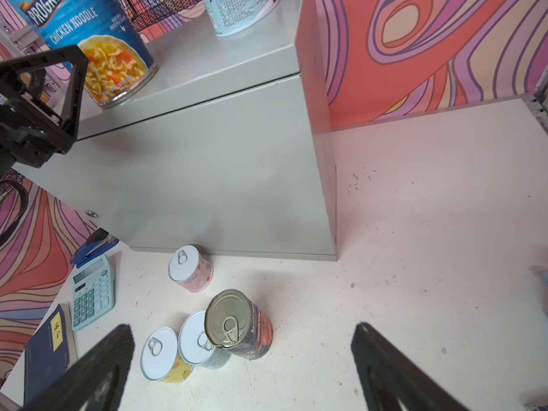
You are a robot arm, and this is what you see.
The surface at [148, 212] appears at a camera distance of 40.8 centimeters.
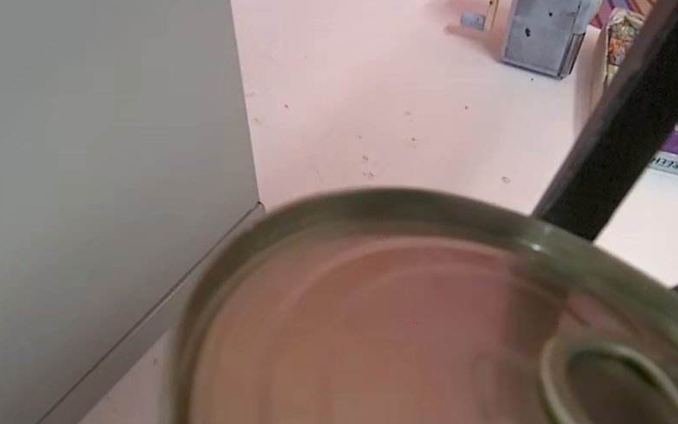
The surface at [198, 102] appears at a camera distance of 28.0 centimeters.
